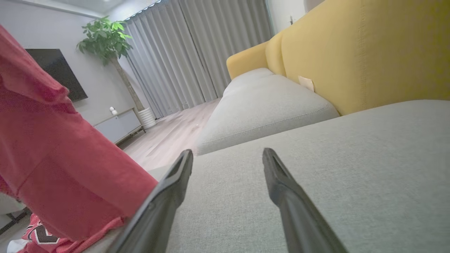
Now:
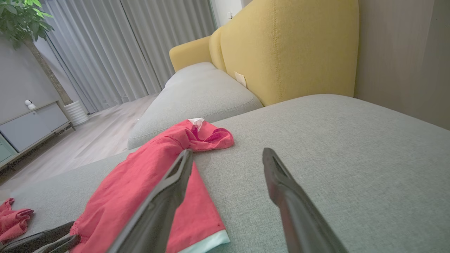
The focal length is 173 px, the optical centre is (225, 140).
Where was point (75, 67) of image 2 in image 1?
[147, 79]
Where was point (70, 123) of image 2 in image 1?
[142, 127]
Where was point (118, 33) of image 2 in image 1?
[182, 47]
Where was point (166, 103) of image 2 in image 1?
[230, 110]
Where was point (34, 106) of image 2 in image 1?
[116, 112]
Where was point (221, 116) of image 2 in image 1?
[291, 124]
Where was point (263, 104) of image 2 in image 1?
[339, 111]
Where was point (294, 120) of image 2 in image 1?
[401, 132]
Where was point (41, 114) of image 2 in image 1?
[121, 119]
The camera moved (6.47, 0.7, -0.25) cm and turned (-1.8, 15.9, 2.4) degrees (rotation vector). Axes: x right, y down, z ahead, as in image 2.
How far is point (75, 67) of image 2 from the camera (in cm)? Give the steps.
Same point in image 1: (147, 79)
Lens distortion: too large to triangulate
Estimated depth ≈ 314.8 cm
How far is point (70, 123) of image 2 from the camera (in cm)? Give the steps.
Same point in image 1: (142, 127)
Lens distortion: small
With the camera's turn undone = (142, 127) rotated by (1.8, -15.9, -2.4) degrees = (71, 124)
Disparity in x = 71 − 70 = 1 px, too small to triangulate
Estimated depth ≈ 261.2 cm
